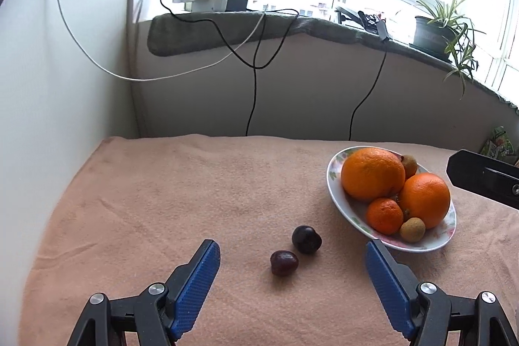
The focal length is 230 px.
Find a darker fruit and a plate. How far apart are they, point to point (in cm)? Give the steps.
Darker fruit: pixel (306, 240), depth: about 20.0 cm
Plate: pixel (440, 240), depth: about 20.3 cm
Gap across the image: about 14.7 cm
Depth gap = 20.3 - 20.0 = 0.3 cm
Straight-line distance = sqrt(gap across the image^2 + depth gap^2) = sqrt(14.7^2 + 0.3^2) = 14.7 cm
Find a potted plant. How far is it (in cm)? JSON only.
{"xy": [452, 30], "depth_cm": 36.1}
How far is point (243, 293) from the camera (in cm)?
17.0
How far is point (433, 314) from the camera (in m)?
0.056
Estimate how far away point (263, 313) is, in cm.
15.7
